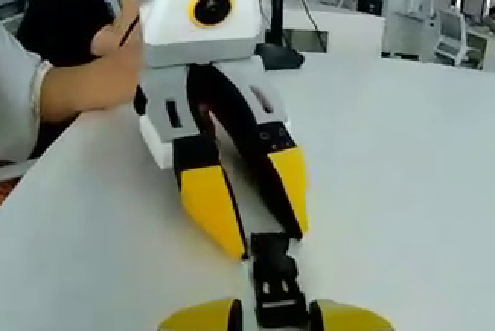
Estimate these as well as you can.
The physical width of the buckle comes out to 2 centimetres.
The buckle sits 14 centimetres from the camera.
